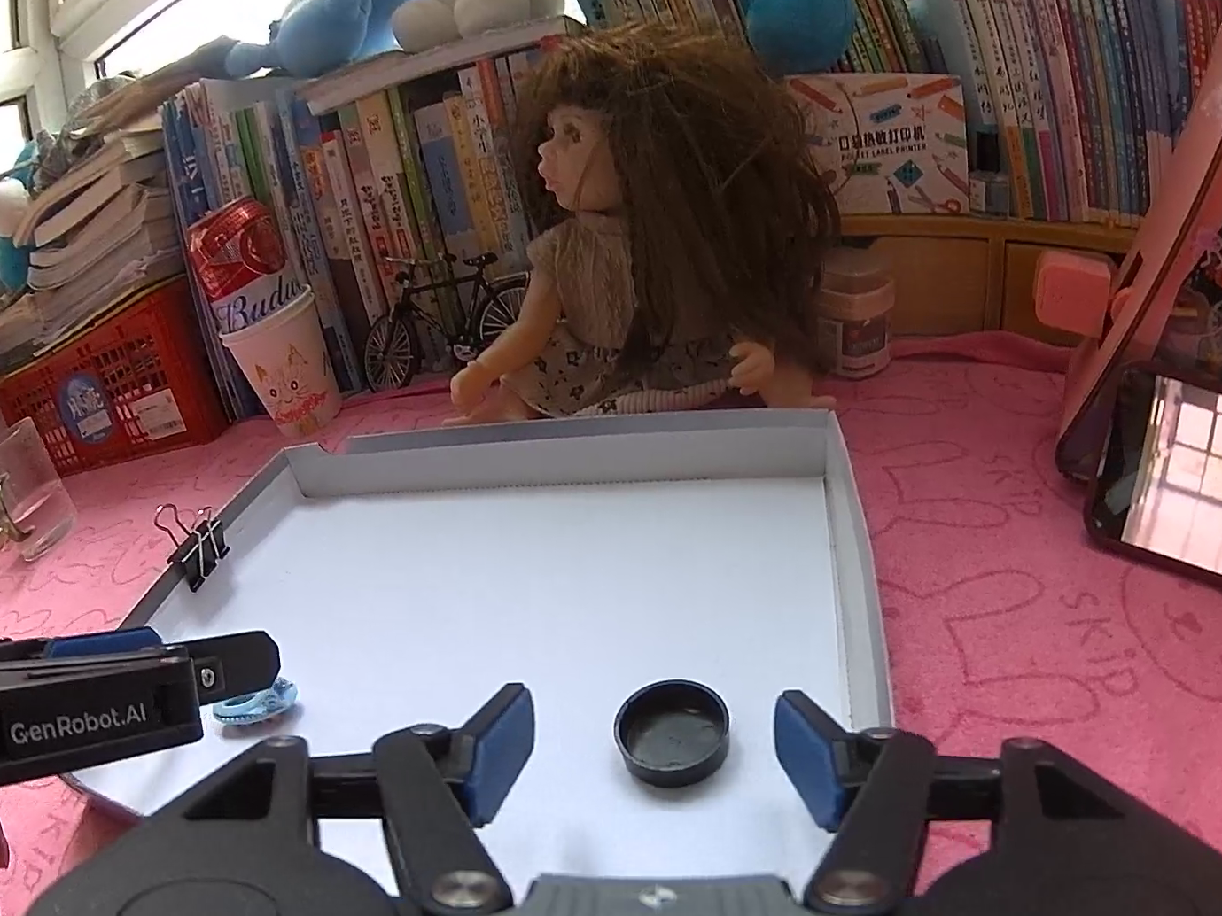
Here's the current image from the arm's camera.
Q: If the image were rotated 180 degrees in its own plane, which side of the binder clip would the black round cap at (673, 730) be on, right or left?
A: left
Q: If the black round cap at (673, 730) started tipping sideways toward the binder clip, which side of the black round cap at (673, 730), right or left as the camera sees it, would need a brace?
A: left
Q: Which half of the photo would a careless crop have to discard to lose the part of the tray at (862, 596), right or left?
A: right
Q: If fog creeps into the image from the top edge, which of the binder clip or the black round cap at (673, 730) is swallowed first?
A: the binder clip
